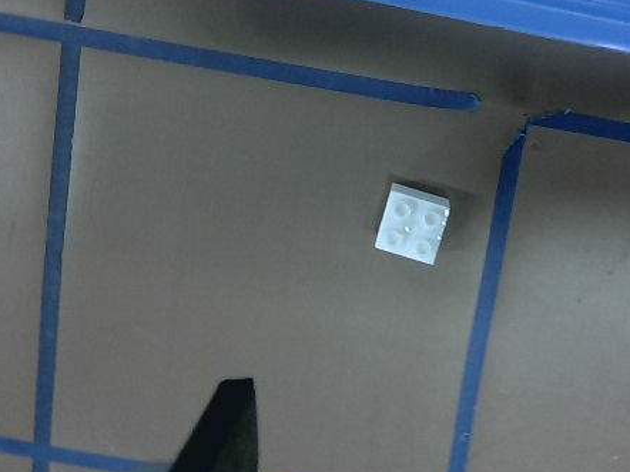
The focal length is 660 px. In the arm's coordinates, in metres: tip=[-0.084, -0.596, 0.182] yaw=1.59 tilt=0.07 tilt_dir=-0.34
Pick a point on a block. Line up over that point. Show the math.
Block: at (414, 226)
Spot straight below the gripper: (440, 202)
Gap right in the picture ~ -0.014 m
Gap up in the picture ~ -0.013 m
Picture right, in the arm's axes = (cos(yaw), sin(yaw)) = (cos(1.59), sin(1.59)) = (-0.019, 1.000)
Picture up, in the arm's axes = (-sin(yaw), cos(yaw)) = (-1.000, -0.019)
Move = gap right * picture right + gap up * picture up = -0.014 * (-0.019, 1.000) + (-0.013) * (-1.000, -0.019) = (0.013, -0.014) m
Goal = tip + move = (-0.084, -0.596) + (0.013, -0.014) = (-0.071, -0.610) m
Distance to move = sqrt(0.013**2 + (-0.014)**2) = 0.019 m
Already lined up (within 0.02 m)? 0.019 < 0.02, so yes
